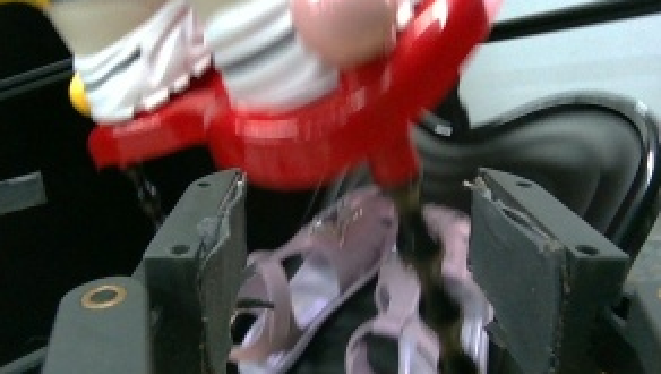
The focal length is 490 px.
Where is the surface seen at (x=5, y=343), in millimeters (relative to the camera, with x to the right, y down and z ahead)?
(-734, 353, 1088)

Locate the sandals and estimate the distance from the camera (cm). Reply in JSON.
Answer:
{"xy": [347, 291], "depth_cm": 36.2}

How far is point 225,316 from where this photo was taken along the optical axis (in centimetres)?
8.6

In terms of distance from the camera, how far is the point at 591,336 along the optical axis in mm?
73

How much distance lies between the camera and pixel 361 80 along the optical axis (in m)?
0.15

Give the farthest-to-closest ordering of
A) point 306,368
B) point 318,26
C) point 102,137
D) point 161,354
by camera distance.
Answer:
point 306,368 > point 102,137 > point 318,26 > point 161,354

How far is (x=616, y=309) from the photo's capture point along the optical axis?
0.233 ft

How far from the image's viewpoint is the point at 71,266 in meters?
1.16

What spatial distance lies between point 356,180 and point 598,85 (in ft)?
4.57

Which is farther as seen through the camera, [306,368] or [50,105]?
[50,105]

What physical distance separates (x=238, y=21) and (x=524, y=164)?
0.26 m

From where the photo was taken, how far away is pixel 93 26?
0.26 m

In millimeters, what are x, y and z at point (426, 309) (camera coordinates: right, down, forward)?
(34, 43, 177)

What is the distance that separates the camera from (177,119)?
245 mm

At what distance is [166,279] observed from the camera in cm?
7.3

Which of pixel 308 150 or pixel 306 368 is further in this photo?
pixel 306 368

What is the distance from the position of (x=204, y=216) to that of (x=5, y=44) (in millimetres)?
1196

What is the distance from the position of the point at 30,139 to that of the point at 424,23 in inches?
46.38
